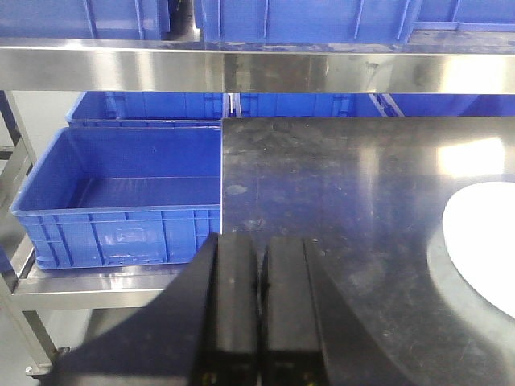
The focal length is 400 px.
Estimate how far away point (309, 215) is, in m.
0.429
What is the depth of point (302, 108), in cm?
115.4
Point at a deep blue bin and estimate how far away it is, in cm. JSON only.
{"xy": [226, 20], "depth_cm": 54.7}
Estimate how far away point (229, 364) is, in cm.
7.9
